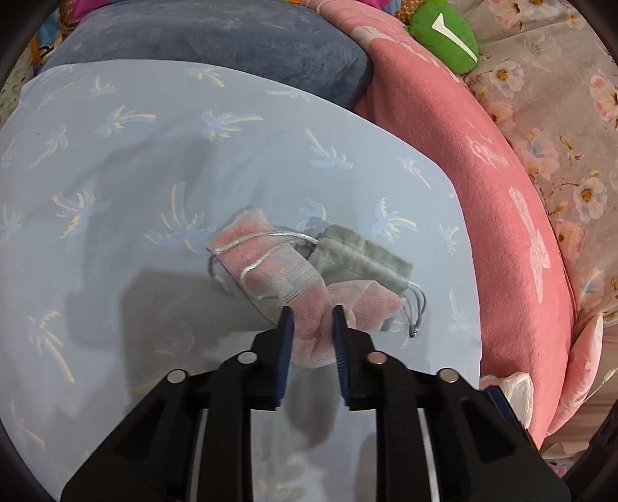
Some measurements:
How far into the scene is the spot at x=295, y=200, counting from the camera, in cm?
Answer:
Its depth is about 16.5 centimetres.
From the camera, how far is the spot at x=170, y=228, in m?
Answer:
0.122 metres.
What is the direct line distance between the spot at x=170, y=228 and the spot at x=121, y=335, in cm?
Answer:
Estimated: 6.9 centimetres.
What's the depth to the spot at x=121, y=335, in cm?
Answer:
It's roughly 9.0 centimetres from the lens.
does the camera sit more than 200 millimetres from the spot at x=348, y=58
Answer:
yes
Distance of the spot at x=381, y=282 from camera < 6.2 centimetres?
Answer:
no
